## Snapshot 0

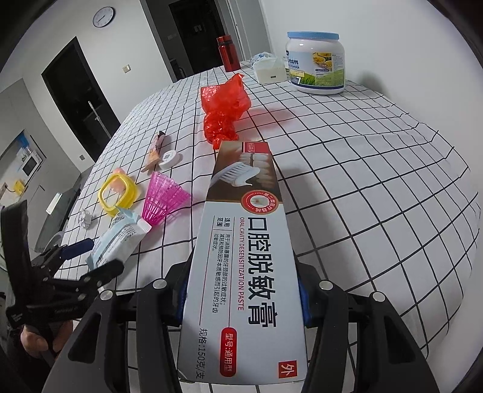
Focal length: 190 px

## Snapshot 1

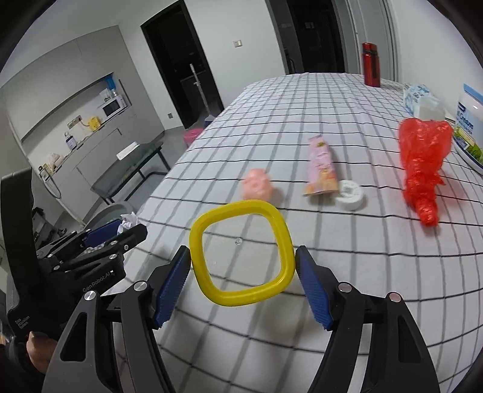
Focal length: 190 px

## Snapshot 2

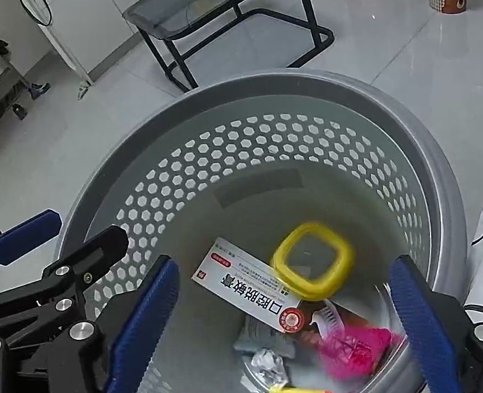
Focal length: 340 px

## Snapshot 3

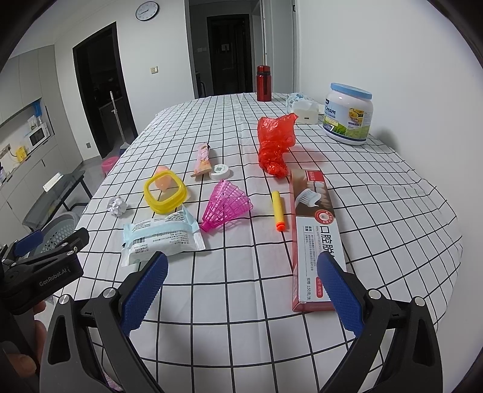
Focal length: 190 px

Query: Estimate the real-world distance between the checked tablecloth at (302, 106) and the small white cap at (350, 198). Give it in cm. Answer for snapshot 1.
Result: 34.2cm
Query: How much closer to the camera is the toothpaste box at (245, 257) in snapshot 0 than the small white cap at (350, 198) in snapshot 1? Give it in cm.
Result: 8.4cm
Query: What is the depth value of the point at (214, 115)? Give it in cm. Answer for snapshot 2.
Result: 27.9cm
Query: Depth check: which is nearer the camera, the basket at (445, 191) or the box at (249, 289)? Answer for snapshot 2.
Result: The basket
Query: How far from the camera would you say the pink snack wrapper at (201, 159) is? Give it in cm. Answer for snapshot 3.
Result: 34.7cm
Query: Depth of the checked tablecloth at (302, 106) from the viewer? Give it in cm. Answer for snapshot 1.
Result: 41.1cm
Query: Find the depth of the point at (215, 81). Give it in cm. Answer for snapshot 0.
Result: 60.2cm
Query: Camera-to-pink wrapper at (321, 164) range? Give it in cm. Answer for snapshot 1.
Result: 20.6cm
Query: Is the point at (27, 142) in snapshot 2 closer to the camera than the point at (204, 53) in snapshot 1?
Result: No
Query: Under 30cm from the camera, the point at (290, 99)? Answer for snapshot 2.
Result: Yes
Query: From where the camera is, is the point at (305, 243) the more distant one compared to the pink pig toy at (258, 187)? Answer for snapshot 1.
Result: No
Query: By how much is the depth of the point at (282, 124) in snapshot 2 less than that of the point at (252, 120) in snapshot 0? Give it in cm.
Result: 4.8cm
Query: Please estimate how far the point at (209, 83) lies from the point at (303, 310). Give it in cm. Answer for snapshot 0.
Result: 76.6cm
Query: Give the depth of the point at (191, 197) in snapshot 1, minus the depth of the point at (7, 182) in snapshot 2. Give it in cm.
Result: -168.4cm
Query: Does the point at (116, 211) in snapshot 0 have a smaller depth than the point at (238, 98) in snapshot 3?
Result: Yes
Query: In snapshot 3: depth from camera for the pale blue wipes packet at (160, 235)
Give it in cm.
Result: 21.4cm
